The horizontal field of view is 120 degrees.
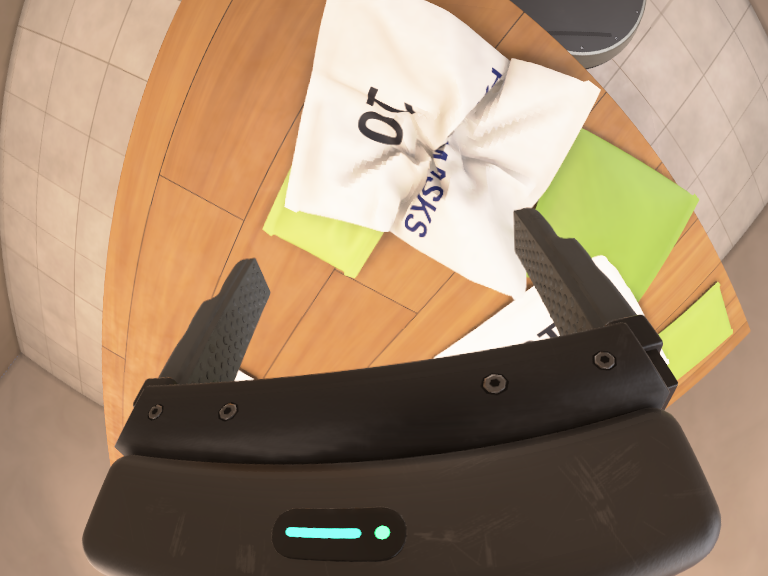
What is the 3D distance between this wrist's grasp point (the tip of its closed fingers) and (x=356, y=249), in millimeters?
308

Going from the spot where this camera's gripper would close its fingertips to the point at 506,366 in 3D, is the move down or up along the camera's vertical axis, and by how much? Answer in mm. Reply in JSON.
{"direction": "down", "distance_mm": 29}

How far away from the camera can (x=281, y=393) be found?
2.62 inches

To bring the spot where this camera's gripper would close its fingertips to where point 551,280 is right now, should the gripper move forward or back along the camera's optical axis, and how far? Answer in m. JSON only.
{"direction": "back", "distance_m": 0.045}

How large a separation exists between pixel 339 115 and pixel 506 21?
21.7cm

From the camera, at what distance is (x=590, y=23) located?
24.56 inches

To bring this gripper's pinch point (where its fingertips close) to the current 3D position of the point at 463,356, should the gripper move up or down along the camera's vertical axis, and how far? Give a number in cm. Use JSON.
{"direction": "down", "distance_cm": 2.7}

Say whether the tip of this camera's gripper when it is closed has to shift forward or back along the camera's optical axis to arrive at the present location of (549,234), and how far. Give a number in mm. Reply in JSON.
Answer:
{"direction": "back", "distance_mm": 34}

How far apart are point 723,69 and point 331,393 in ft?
5.69

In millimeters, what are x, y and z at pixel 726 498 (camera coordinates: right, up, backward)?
(1339, -823, -799)

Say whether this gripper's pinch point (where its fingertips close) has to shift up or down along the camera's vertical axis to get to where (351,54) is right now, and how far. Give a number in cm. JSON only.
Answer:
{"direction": "up", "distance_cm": 20.8}

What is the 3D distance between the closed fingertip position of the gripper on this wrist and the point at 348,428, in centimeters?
10.2

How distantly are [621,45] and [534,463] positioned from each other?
3.501 ft

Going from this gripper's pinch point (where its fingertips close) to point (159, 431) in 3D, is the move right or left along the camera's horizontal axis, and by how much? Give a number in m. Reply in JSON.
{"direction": "left", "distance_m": 0.047}

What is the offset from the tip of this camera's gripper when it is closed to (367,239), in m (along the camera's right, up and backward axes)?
(-0.020, 0.045, -0.297)

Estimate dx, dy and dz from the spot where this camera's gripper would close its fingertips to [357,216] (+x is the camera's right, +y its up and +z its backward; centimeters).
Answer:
(-3.1, 7.0, -27.5)

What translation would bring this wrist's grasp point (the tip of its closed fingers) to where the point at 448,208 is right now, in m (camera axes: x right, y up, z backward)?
(0.067, 0.067, -0.215)

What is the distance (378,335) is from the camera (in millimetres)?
565

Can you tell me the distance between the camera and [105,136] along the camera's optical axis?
1.01m

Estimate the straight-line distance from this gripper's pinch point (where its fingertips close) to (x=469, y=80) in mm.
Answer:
246
